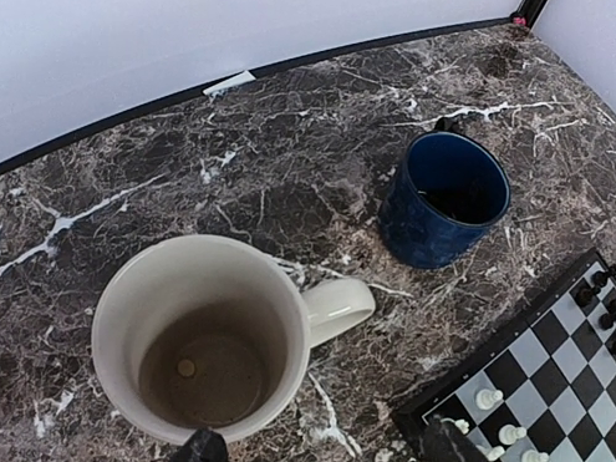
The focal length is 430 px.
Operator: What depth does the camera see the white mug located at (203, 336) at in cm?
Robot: About 28.9 centimetres
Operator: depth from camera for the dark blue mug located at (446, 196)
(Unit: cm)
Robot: About 36.7 centimetres
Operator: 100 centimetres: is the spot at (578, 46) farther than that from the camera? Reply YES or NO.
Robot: NO
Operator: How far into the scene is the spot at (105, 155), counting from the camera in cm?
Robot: About 36.7 centimetres
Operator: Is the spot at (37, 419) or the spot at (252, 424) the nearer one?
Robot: The spot at (252, 424)
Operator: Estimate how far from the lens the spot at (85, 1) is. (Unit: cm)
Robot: About 29.0 centimetres
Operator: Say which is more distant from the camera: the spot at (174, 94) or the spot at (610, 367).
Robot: The spot at (174, 94)
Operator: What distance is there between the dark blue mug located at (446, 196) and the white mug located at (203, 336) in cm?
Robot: About 23.6 centimetres
